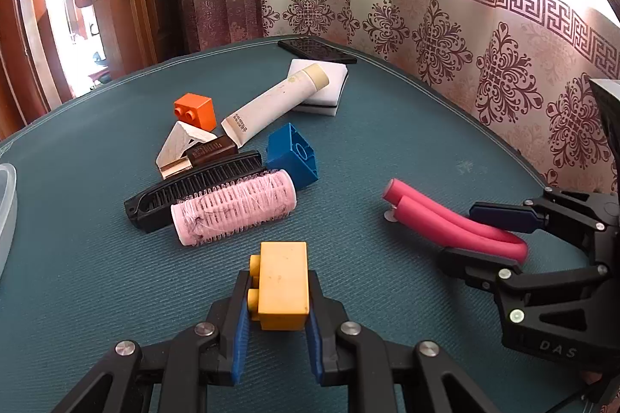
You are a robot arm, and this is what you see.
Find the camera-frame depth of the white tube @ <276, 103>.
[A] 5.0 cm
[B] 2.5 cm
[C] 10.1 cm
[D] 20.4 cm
D
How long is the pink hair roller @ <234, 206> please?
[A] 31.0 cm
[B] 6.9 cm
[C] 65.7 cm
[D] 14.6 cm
B
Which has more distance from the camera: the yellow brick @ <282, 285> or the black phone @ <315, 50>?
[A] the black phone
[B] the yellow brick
A
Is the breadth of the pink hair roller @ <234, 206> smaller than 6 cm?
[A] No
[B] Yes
B
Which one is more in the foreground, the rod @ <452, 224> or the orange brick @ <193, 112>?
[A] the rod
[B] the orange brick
A
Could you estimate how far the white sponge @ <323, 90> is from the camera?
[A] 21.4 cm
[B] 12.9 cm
A
